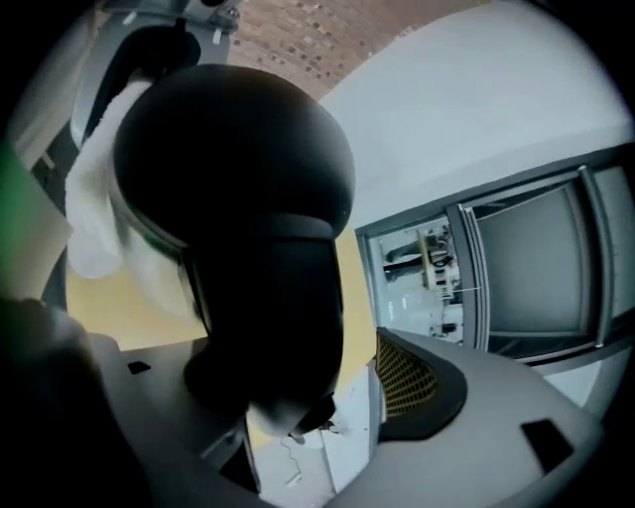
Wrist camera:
Given the point at [377, 264] and the point at [427, 260], return the one farther from the camera.
point at [427, 260]
Quick one: depth of the point at [378, 248] (m)? A rough figure will do.
1.3
Camera distance of the point at [416, 264] (m)? A rough figure will do.
1.5
From where this photo was taken, how far away is the point at [353, 305] (m)? A rough figure will do.
0.4
the point at [400, 201] vs the point at [373, 287], which is further away
point at [373, 287]
Please give distance of the point at [378, 248] from the point at [400, 201]. I need it in m. A rough figure will do.
0.7
